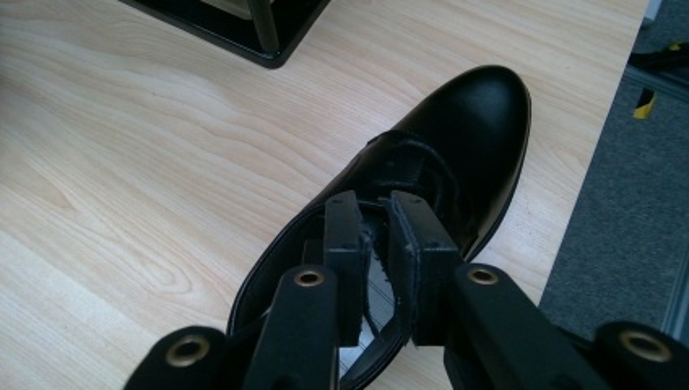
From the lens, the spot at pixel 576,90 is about 304 millimetres away.
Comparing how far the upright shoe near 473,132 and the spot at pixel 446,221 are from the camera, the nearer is the spot at pixel 446,221.
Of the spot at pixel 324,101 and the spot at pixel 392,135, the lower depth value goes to the spot at pixel 392,135.
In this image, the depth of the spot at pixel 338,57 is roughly 316 millimetres.
